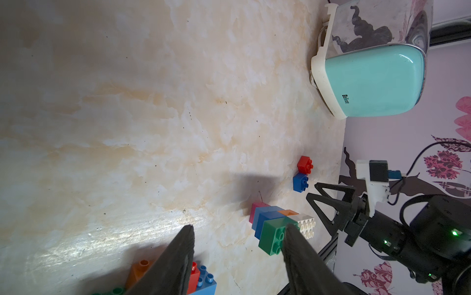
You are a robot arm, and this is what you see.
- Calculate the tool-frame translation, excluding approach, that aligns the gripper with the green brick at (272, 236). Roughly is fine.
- 43 mm right, 97 mm down
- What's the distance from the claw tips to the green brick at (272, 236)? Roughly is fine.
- 126 mm
